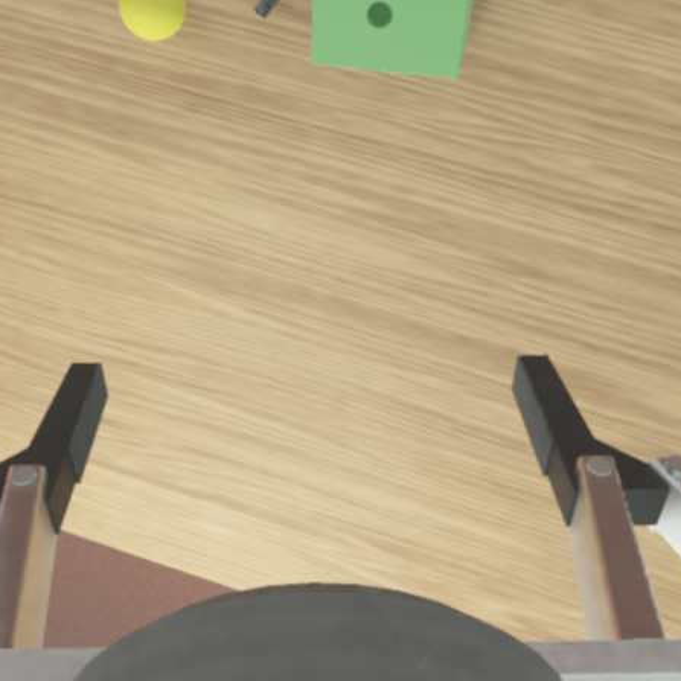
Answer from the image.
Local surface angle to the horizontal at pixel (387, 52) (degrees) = 0
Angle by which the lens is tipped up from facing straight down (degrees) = 41
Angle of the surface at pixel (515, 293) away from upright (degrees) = 90
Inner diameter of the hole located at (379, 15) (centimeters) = 1.5
